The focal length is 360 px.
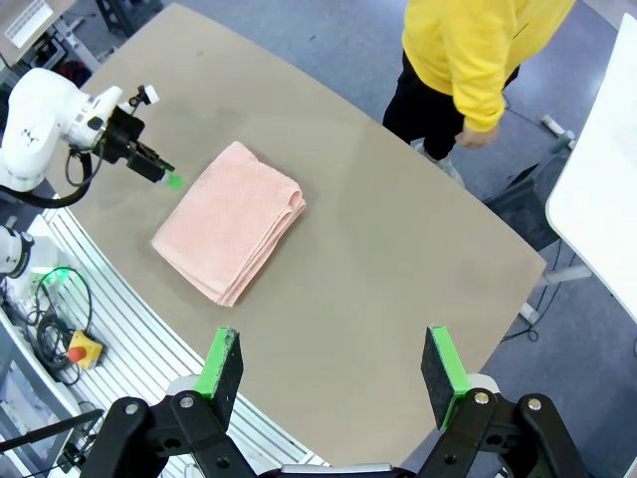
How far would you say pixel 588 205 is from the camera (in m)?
0.694

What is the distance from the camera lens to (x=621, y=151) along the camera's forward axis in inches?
28.13

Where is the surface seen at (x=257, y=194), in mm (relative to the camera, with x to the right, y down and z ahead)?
(-114, -92, 647)

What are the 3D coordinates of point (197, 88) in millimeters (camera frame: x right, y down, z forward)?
(-288, -369, 762)

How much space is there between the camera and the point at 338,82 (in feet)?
5.672

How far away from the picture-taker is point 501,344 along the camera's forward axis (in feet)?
4.833

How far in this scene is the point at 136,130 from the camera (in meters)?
0.523

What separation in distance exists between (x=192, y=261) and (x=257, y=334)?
182 mm

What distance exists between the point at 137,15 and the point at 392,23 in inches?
63.41

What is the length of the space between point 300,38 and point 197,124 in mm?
1385

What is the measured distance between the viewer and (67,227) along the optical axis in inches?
33.94

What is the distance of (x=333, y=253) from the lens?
0.685 meters

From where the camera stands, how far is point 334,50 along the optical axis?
1772 mm

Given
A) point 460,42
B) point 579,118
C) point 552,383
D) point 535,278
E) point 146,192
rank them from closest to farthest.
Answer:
point 460,42 → point 535,278 → point 146,192 → point 552,383 → point 579,118

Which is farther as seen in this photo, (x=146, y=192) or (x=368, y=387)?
(x=146, y=192)

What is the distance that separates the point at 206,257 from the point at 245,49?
522mm

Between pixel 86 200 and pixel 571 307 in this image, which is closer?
pixel 86 200

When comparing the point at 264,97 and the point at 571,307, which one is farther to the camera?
the point at 571,307

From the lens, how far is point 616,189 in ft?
2.291

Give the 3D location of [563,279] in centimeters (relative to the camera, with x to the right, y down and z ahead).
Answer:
(78.1, 11.0, 97.2)

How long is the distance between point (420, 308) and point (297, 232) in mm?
278

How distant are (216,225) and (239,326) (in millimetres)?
194

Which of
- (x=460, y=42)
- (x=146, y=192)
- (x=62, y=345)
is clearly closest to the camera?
(x=460, y=42)
